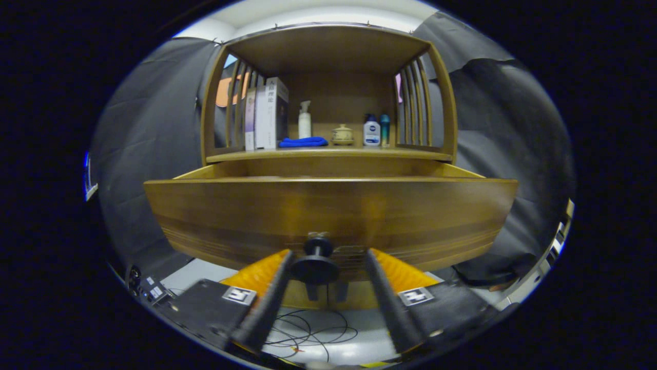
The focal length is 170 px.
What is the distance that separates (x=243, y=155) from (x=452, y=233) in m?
0.361

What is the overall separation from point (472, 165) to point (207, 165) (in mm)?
1076

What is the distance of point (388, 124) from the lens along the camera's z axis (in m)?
0.556

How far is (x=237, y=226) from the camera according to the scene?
139 mm

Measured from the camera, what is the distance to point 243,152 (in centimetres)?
33.1

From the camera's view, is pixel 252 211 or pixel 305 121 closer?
pixel 252 211

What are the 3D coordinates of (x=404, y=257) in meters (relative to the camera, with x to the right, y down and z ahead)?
(0.078, 0.088, 0.154)

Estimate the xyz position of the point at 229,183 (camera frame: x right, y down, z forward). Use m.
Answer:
(-0.090, -0.004, 0.123)

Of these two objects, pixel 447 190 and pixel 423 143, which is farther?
pixel 423 143

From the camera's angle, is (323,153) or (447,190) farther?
(323,153)

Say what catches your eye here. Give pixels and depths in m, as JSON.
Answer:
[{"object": "small lidded ceramic pot", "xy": [342, 134], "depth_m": 0.522}, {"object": "white spray bottle", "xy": [305, 119], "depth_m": 0.535}, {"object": "slim teal bottle", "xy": [385, 130], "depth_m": 0.568}, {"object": "blue cloth", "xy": [304, 142], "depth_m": 0.467}]

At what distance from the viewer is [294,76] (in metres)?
0.503

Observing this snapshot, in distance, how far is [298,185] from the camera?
0.409 ft

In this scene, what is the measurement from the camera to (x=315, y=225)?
0.138 metres

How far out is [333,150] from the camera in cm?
27.3

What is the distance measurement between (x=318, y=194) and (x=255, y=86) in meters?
0.561

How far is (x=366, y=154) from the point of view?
272mm

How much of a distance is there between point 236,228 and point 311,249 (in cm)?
7.9
